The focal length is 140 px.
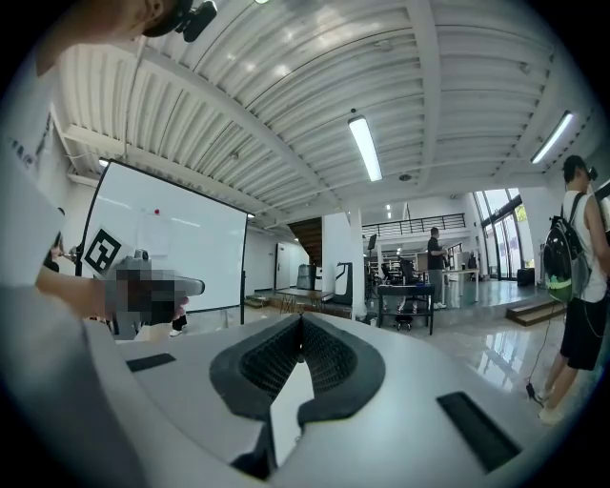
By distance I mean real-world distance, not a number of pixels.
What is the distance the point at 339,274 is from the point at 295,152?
2980mm

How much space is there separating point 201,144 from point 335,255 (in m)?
4.038

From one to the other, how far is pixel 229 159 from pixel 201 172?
74.9cm

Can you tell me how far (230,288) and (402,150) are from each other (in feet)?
9.477

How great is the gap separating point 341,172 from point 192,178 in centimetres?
291.0

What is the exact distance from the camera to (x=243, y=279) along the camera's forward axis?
127.8cm

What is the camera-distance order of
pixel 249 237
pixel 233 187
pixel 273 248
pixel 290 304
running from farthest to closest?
pixel 273 248, pixel 249 237, pixel 290 304, pixel 233 187

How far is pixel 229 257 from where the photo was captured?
117.7 centimetres

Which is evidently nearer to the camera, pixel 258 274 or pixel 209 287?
pixel 209 287

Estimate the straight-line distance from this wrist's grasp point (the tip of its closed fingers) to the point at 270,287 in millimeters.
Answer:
5722

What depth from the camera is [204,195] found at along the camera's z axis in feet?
3.267

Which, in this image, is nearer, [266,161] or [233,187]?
[266,161]

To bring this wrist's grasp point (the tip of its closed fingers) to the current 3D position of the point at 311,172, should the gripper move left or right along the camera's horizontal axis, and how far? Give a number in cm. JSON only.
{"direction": "right", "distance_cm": 13.4}

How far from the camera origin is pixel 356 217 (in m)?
3.274

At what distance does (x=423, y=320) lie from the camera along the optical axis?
2177mm

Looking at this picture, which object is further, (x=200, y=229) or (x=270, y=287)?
(x=270, y=287)

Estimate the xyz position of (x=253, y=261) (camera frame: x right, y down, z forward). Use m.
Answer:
(-1.876, 0.754, 5.088)

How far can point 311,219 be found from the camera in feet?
15.165

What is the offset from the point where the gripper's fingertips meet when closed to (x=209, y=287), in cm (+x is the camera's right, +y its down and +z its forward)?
(-73.6, 30.9, 87.2)

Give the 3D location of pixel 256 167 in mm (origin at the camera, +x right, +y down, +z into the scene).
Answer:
(-846, -1328, 2345)

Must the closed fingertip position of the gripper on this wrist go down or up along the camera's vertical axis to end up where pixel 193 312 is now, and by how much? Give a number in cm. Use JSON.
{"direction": "down", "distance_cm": 46.7}

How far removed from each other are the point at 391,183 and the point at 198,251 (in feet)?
11.252

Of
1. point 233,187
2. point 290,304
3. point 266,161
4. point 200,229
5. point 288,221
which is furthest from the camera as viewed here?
point 288,221

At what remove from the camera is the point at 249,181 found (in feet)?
9.127

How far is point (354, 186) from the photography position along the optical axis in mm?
2914

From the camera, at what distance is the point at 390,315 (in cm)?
227.8

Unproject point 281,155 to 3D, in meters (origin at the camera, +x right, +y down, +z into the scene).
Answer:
(-0.317, -1.210, 1.847)
